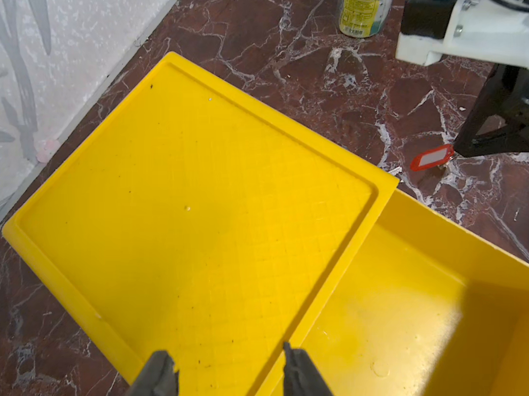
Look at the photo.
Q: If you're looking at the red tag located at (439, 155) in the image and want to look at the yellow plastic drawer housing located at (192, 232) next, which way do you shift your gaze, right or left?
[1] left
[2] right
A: [1]
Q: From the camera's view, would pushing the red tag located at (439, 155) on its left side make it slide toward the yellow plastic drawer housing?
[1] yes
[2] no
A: [2]
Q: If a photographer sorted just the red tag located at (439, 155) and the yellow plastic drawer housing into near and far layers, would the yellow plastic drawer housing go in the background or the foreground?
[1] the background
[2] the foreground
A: [2]
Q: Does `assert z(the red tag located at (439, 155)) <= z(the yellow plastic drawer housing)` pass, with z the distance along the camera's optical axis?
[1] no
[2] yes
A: [1]
